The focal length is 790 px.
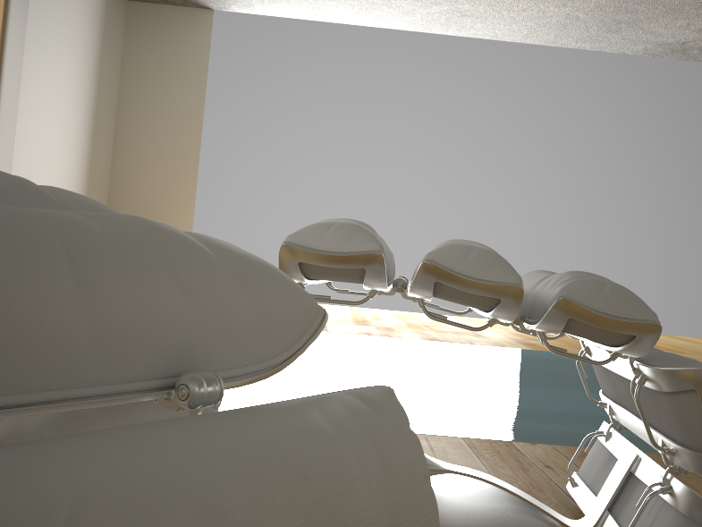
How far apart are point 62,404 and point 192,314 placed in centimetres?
9

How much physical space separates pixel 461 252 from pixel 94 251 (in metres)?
0.58

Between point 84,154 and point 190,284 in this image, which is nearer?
point 190,284

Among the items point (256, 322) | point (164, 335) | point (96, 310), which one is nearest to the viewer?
point (96, 310)

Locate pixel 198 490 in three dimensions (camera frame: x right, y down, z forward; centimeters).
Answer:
(-6, 9, 33)

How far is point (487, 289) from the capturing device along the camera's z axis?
91 cm

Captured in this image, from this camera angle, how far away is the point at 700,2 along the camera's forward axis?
18.2 feet

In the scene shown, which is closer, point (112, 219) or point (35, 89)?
point (112, 219)

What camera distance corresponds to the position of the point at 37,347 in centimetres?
38

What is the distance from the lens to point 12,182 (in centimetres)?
56

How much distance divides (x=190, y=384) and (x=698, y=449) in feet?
2.36

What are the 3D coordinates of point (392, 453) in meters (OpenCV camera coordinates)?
(0.02, 0.11, 0.45)

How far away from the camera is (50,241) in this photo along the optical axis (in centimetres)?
40

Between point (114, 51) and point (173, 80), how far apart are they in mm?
544

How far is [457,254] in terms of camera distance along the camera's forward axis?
0.93 metres

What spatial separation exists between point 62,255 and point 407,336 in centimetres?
405

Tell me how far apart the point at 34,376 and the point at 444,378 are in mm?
2541

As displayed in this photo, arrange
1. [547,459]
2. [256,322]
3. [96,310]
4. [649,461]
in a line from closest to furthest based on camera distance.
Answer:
[96,310], [256,322], [649,461], [547,459]

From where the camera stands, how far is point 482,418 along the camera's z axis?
2.12 meters

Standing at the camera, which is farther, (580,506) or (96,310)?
(580,506)

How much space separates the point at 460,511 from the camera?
1.09 metres

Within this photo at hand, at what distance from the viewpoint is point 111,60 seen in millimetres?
6492

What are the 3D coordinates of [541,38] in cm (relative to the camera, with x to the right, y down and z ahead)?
(163, -193, 673)
